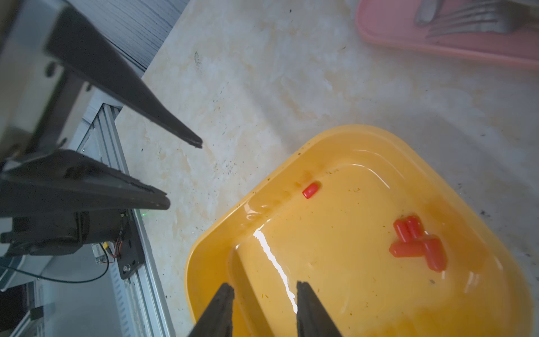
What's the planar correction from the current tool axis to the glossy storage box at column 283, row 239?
It's 19 millimeters right and 75 millimeters down in the gripper's frame.
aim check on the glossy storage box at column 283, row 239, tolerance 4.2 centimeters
no
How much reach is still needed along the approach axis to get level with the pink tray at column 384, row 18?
Estimated 184 millimeters.
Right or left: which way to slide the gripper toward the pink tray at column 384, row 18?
Pretty sure it's right.
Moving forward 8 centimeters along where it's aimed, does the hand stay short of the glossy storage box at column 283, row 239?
yes
